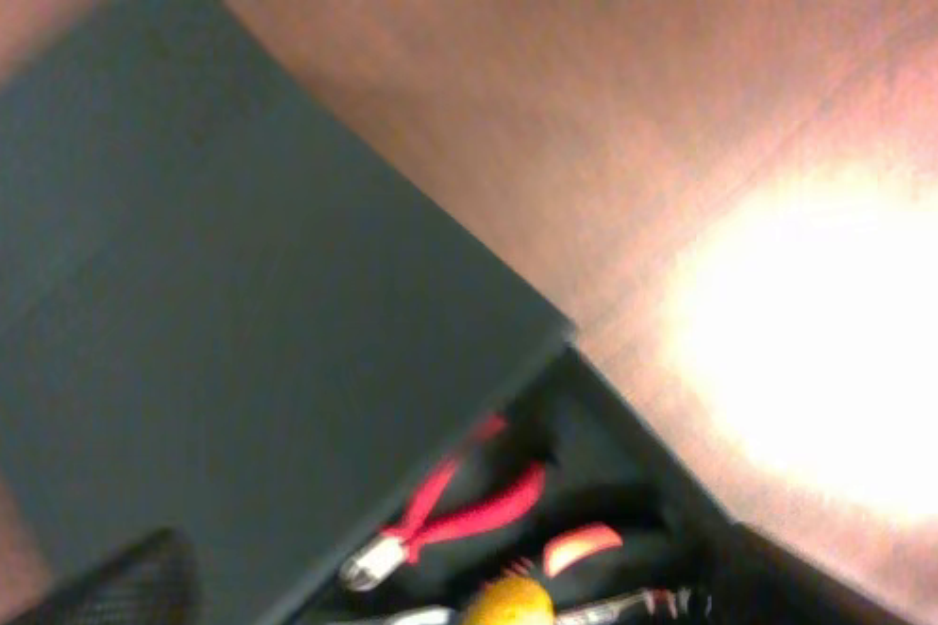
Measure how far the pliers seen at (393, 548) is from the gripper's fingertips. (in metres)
0.194

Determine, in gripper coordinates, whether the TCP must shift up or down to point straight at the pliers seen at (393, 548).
down

